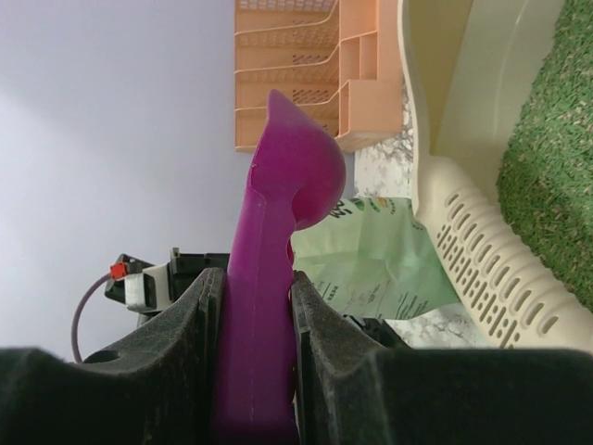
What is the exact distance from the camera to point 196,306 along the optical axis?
0.10m

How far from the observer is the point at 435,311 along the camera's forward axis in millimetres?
558

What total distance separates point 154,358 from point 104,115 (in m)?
0.99

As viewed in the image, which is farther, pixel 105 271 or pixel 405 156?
pixel 105 271

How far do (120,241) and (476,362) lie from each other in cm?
102.3

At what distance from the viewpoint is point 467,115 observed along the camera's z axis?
0.36m

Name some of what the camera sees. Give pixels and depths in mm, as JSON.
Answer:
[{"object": "magenta scoop", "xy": [285, 185], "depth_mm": 177}]

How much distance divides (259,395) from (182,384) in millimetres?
29

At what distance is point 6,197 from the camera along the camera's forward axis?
91.0 centimetres

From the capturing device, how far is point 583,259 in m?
0.30

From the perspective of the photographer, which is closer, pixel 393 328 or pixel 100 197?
pixel 393 328

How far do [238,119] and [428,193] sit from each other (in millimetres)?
646

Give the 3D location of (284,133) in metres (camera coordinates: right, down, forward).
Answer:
(-0.006, -0.043, 0.193)

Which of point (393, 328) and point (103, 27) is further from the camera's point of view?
point (103, 27)

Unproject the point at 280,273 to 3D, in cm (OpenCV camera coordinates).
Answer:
(-0.5, 1.6, 13.1)

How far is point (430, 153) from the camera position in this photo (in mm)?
372

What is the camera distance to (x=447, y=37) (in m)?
0.32

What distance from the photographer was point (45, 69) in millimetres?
892
